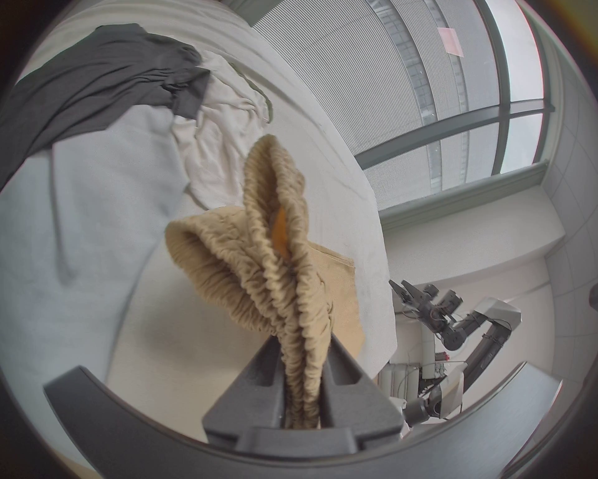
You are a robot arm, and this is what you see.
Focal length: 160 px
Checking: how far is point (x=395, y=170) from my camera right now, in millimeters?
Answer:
Point (x=395, y=170) sits about 1319 millimeters away.
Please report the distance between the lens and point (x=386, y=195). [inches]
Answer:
Maybe 63.2 inches.
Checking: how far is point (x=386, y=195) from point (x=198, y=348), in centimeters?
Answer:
Approximately 191.4 centimeters.
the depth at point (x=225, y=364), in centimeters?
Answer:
About 13.6 centimeters.
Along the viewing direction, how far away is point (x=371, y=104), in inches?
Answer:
Depth: 36.1 inches.
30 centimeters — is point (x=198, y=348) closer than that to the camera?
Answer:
Yes
